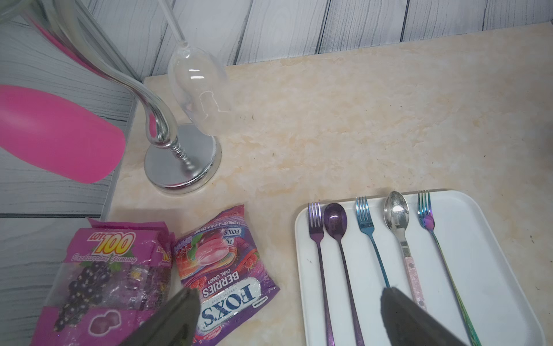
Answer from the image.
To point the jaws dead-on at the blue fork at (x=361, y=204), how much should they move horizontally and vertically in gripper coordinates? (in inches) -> right 5.3 inches; down 3.5 inches
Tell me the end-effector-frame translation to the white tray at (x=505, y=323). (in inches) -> right 11.8 inches; down 7.3 inches; forward 3.4 inches
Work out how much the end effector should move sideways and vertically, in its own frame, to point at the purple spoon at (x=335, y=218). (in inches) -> right 3.3 inches; down 3.9 inches
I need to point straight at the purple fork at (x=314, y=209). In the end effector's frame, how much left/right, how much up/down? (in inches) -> right 2.1 inches; down 3.8 inches
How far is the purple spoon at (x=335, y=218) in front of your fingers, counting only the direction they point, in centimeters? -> 18.9 centimeters
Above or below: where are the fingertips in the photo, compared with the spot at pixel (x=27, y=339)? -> above
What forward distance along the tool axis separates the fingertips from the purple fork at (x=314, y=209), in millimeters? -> 205 millimeters
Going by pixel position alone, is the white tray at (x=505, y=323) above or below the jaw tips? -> below
